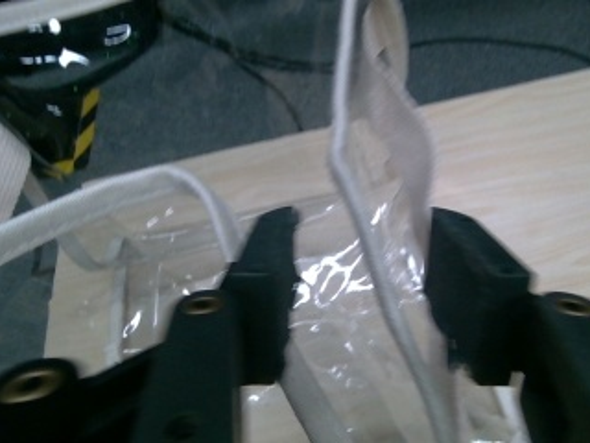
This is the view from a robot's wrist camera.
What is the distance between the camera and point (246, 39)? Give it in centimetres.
143.0 cm
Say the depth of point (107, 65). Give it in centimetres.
146.7 cm
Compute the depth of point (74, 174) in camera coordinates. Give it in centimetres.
124.7 cm
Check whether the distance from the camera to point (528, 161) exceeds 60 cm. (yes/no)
no
